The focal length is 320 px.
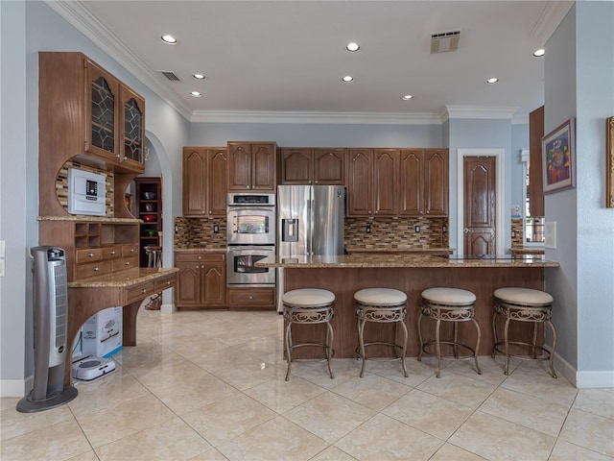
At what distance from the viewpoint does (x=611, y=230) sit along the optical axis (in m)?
2.36

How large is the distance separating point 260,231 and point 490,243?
3494mm

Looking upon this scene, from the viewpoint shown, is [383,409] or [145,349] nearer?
[383,409]

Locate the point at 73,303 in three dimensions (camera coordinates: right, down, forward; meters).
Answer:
(-1.68, 0.53, 2.30)

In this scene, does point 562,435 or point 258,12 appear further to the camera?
point 258,12

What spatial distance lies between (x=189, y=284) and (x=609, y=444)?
4415 millimetres

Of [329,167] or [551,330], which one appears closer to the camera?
[551,330]

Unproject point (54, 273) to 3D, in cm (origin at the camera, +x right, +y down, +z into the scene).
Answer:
(-163, 27, 206)

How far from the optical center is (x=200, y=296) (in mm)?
4625

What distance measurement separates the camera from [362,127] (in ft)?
16.9

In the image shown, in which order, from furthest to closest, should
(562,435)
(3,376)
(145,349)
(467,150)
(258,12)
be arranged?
(467,150), (145,349), (258,12), (3,376), (562,435)

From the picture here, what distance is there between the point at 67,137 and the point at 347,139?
3.80m

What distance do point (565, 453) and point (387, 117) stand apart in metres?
4.55

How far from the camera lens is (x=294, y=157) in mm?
4895

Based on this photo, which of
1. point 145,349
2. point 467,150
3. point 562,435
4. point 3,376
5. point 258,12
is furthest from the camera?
point 467,150

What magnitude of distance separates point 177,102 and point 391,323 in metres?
4.03

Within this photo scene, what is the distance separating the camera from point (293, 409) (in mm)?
2070

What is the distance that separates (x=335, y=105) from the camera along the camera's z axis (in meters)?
4.72

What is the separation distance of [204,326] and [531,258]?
3.59 m

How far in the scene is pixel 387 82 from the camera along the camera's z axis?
13.0 feet

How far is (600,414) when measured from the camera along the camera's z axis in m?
2.00

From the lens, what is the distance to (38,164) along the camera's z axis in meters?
2.27

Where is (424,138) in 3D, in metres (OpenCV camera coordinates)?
(1.91, -1.49, 5.20)
